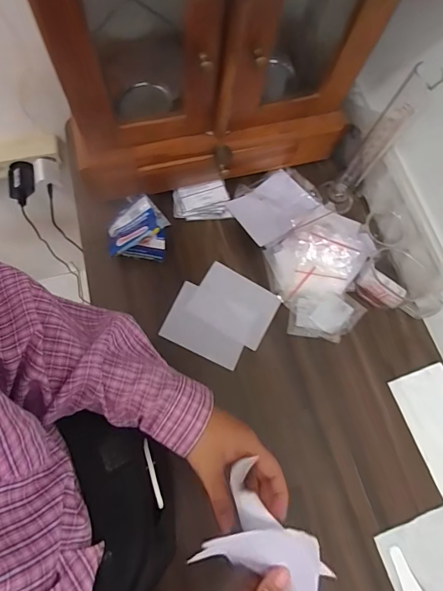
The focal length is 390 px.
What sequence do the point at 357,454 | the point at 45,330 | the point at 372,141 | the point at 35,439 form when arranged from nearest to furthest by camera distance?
1. the point at 35,439
2. the point at 45,330
3. the point at 372,141
4. the point at 357,454

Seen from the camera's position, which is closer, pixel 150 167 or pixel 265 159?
pixel 150 167

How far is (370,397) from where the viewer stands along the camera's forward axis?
54.8 cm

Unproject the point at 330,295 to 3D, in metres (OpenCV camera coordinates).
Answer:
(0.154, -0.006, 0.562)

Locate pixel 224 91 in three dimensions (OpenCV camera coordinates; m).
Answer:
(0.004, -0.228, 0.399)

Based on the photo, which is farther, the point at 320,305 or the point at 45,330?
the point at 320,305

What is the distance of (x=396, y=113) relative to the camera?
431 millimetres

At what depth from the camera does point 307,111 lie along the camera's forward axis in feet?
1.634

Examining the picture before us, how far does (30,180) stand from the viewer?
648mm

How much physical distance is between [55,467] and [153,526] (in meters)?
0.128

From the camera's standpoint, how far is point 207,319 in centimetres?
55.5

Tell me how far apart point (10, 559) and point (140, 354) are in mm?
186

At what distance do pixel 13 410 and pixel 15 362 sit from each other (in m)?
0.059

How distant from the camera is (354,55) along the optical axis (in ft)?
1.339

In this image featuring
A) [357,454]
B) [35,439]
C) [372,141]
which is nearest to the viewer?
[35,439]

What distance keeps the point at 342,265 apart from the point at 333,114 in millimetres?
212

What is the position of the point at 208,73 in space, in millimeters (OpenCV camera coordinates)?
(-13, -237, 378)

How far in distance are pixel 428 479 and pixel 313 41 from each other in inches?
23.54

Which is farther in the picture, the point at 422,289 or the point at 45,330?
the point at 422,289

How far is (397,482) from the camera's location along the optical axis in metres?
0.527

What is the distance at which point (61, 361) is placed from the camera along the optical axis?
331mm

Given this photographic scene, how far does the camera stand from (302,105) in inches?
19.01
